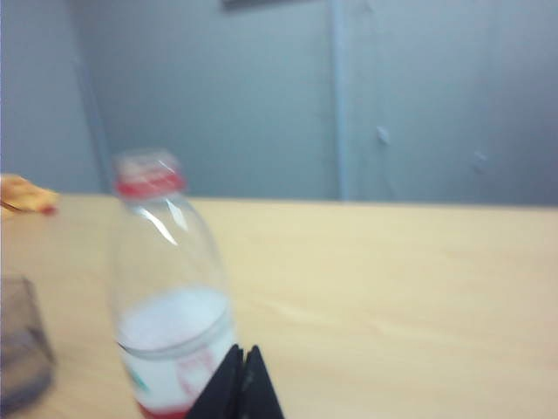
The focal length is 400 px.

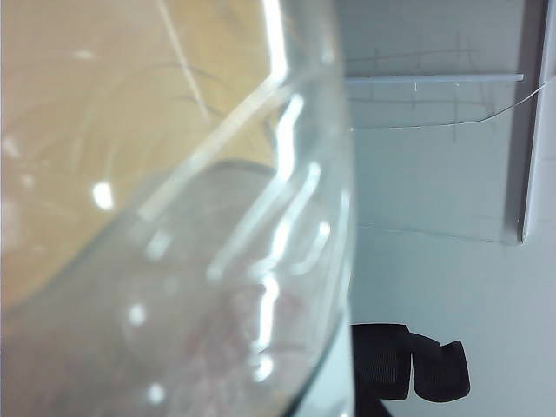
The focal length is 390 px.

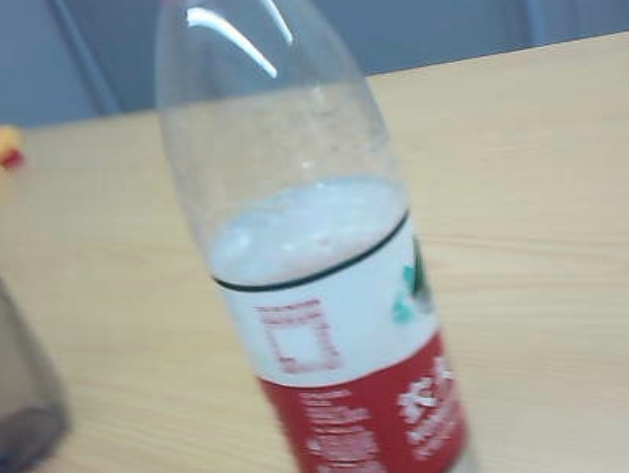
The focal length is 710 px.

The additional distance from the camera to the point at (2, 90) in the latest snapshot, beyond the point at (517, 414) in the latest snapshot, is 1.9 m.
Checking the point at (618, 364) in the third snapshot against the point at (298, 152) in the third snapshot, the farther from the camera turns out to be the point at (618, 364) in the third snapshot.
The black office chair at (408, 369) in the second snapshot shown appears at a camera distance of 1.1 m.
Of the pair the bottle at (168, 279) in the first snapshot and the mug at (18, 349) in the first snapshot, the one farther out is the mug.
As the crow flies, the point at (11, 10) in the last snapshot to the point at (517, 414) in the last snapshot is 2.3 m.
